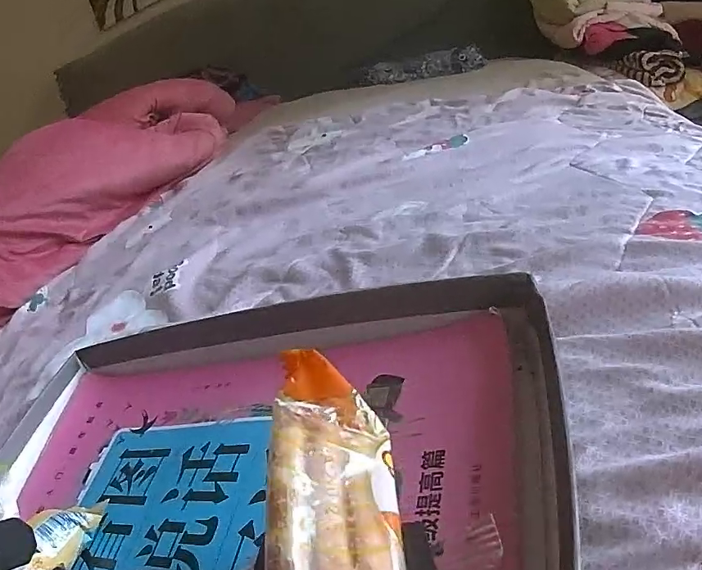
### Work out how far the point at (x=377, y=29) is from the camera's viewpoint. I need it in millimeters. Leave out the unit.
1747

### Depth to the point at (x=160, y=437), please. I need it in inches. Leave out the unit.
9.8

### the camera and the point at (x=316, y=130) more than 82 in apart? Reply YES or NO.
NO

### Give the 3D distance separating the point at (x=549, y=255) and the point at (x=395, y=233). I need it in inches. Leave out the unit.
5.5

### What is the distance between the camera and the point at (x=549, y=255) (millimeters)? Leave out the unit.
310

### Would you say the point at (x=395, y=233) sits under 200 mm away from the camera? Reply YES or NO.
NO

